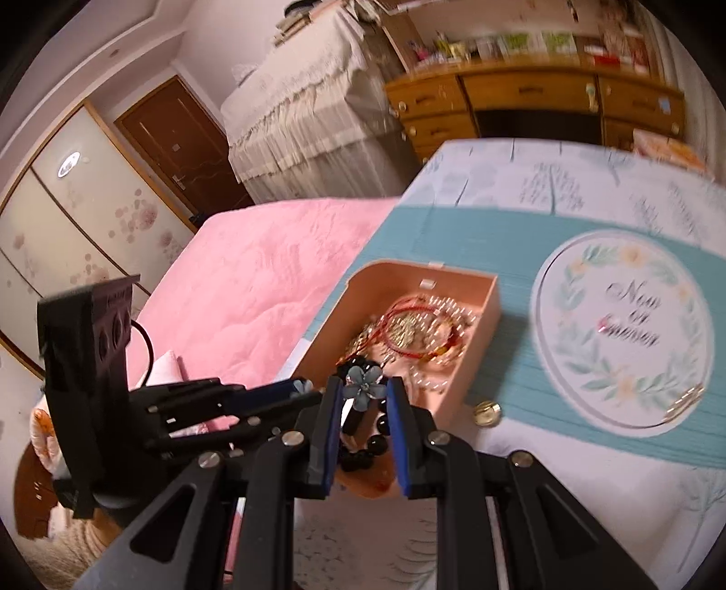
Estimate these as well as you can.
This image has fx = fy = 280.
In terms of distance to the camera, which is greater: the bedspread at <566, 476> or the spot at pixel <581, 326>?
the spot at pixel <581, 326>
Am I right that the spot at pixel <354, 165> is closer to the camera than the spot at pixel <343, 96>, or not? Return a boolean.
false
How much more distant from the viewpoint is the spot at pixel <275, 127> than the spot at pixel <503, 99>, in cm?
63.8 cm
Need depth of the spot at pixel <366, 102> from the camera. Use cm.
95.5 cm
